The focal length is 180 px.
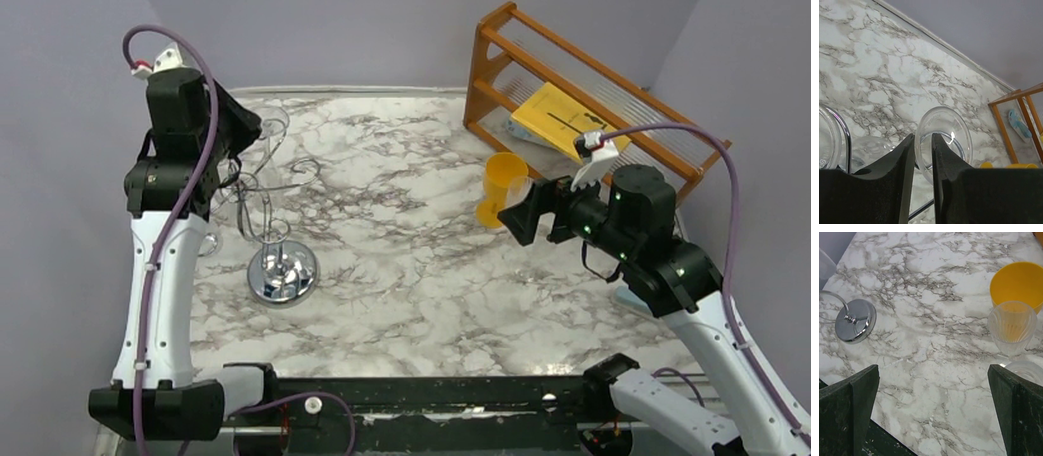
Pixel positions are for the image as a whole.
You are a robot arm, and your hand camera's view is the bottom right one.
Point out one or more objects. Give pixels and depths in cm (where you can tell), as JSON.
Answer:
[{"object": "yellow cup", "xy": [1020, 280], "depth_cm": 27.9}, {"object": "clear ribbed stemmed glass", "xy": [1012, 327]}]

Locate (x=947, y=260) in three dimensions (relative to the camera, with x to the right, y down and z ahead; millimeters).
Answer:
(48, -241, 526)

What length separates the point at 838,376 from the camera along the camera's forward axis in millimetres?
561

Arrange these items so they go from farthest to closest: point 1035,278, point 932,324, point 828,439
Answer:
point 932,324
point 1035,278
point 828,439

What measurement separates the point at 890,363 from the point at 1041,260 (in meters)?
0.456

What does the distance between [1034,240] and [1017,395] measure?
1.638ft

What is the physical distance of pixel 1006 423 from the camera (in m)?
0.108

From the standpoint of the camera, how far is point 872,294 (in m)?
0.601

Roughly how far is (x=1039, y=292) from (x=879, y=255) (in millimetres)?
556

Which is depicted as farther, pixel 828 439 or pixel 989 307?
pixel 989 307

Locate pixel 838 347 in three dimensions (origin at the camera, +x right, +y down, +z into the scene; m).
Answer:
(-0.293, 0.011, 0.595)

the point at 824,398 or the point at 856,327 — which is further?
the point at 856,327

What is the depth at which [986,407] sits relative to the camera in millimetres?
378

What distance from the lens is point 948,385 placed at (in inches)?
16.67

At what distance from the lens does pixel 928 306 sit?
506 millimetres

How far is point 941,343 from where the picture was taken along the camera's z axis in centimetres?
45.9

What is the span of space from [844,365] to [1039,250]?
61.4cm

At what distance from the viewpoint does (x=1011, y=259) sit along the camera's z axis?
0.451m
